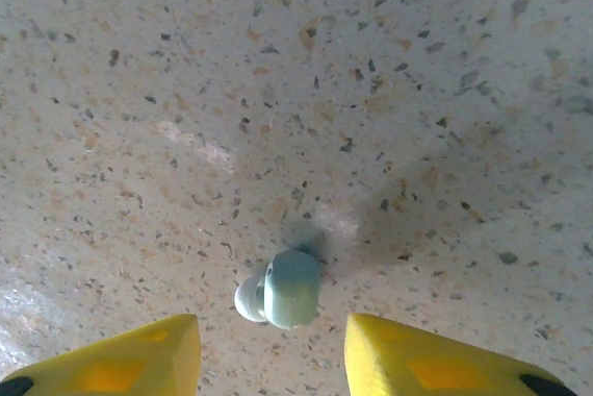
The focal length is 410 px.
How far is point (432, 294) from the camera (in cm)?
10.4
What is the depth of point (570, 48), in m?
0.073
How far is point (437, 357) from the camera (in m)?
0.069
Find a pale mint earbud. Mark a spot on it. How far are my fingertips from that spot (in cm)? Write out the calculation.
Where the fingertips would meet: at (271, 334), depth ~ 9.3 cm
Pale mint earbud: at (281, 298), depth ~ 10.1 cm
Ahead = object depth - fingertip depth = 10.1 - 9.3 = 0.8 cm
Right of the fingertips ~ 0.3 cm
Down from the fingertips ~ -0.6 cm
Total distance = sqrt(ahead**2 + right**2 + down**2) = sqrt(0.8**2 + 0.3**2 + (-0.6)**2) = 1.0 cm
